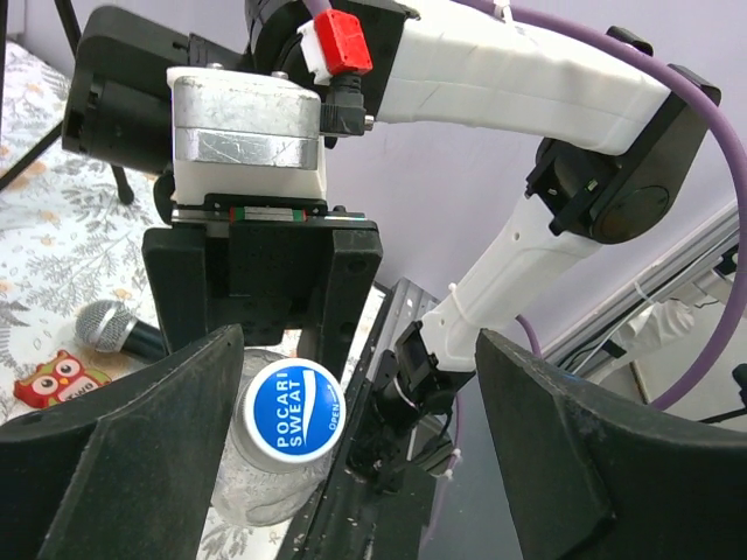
In the picture, if the microphone slid a little to the left, would the sideways gap between the microphone and the cap at (292, 405) widen?
[A] no
[B] yes
[B]
Measured horizontally, which is nearer the right border of the photo: the microphone or the cap at (292, 405)?
[A] the cap
[B] the microphone
[A]
